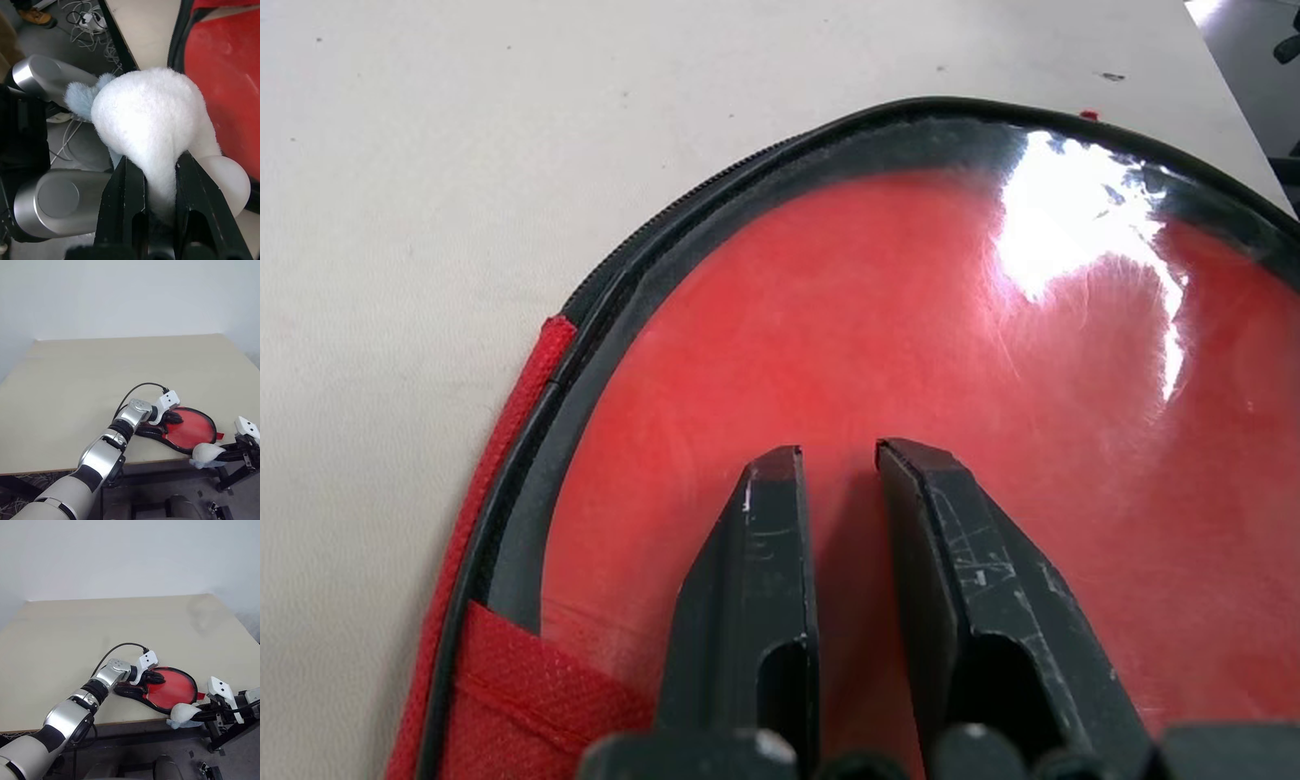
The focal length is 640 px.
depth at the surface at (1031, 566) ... 2.7 in.
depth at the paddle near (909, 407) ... 4.6 in.
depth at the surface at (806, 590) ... 2.6 in.
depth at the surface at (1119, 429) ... 4.7 in.
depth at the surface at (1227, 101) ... 7.6 in.
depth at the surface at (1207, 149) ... 7.1 in.
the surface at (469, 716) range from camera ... 3.0 in.
